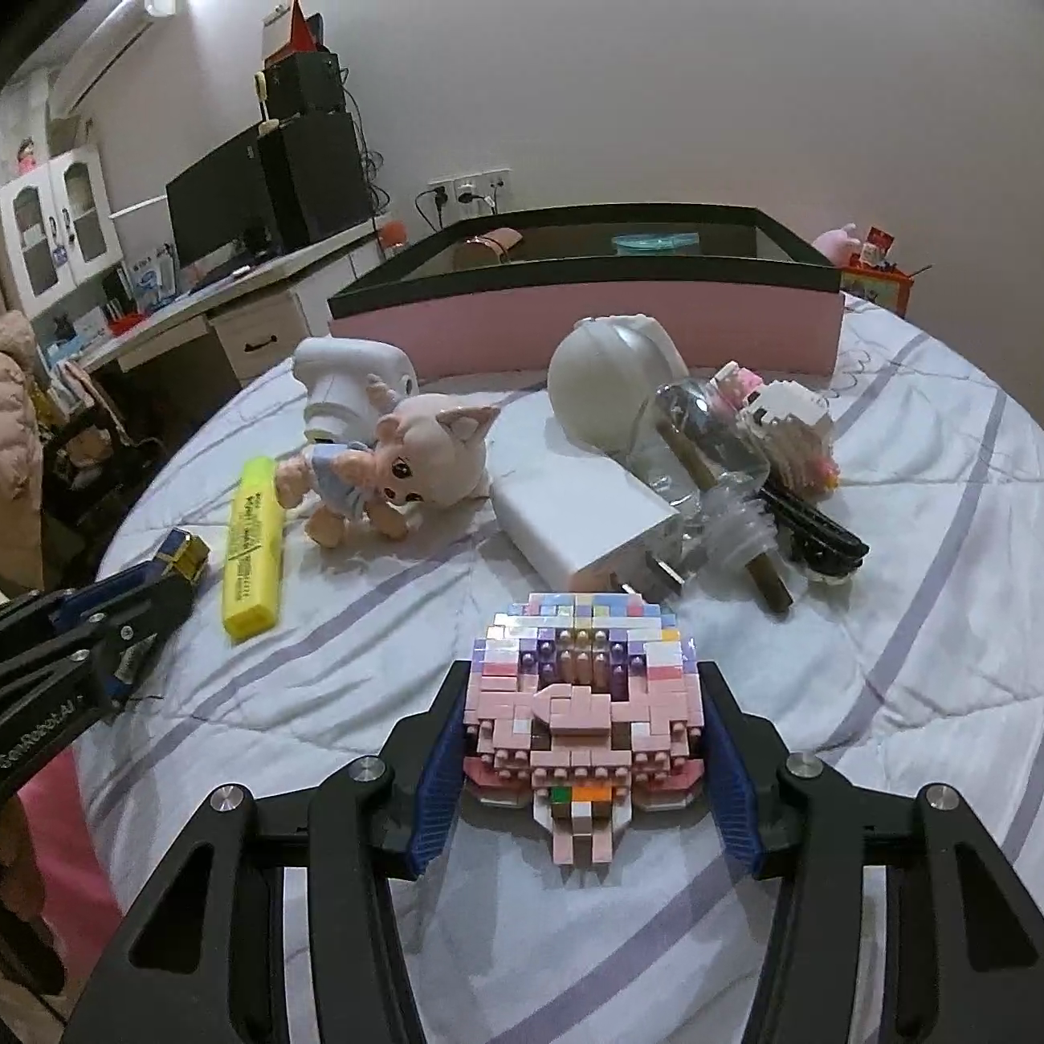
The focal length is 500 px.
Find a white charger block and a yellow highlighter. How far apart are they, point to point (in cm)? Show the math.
White charger block: at (575, 512), depth ≈ 14.0 cm
Yellow highlighter: at (254, 552), depth ≈ 15.5 cm
Offset across the image ≈ 12.0 cm
Depth offset = 15.5 − 14.0 = 1.5 cm
Distance = √(offset across the image² + depth offset²) = √(12.0² + 1.5²) = 12.1 cm
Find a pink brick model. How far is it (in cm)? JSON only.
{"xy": [584, 701], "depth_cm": 9.3}
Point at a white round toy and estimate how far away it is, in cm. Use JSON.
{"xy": [611, 364], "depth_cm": 15.4}
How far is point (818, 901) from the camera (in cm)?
4.6
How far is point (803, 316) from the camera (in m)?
0.207
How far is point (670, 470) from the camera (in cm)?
14.6
